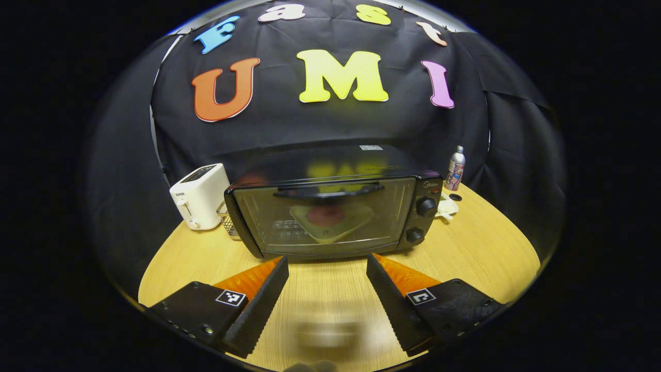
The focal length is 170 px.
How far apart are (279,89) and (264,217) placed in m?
0.510

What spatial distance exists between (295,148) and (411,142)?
1.469 ft

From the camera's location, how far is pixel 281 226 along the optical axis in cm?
23.0

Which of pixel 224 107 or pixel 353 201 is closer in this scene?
pixel 353 201

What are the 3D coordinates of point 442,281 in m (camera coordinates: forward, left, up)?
(0.198, -0.204, -0.187)

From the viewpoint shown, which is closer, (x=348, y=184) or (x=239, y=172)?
(x=348, y=184)

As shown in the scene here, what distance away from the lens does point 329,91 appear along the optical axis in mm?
483

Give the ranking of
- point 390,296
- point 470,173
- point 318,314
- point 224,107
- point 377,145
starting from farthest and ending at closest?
point 470,173
point 224,107
point 377,145
point 318,314
point 390,296

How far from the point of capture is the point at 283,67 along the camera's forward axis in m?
0.419

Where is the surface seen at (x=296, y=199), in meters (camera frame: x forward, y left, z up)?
(0.200, 0.040, -0.013)

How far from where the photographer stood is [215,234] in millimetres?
346

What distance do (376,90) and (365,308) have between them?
2.313ft

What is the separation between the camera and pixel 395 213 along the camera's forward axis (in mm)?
227

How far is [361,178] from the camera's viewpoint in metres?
0.198

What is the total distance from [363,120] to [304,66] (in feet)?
1.056

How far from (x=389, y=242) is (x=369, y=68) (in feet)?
2.153

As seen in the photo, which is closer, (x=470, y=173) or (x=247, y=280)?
(x=247, y=280)

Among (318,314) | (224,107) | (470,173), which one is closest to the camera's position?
(318,314)

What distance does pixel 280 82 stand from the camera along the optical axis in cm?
44.6

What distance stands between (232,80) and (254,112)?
0.659 feet

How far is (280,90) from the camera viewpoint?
1.507 feet

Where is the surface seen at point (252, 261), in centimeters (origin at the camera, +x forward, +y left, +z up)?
(28.2, 15.6, -16.7)

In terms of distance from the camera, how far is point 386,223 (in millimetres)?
238
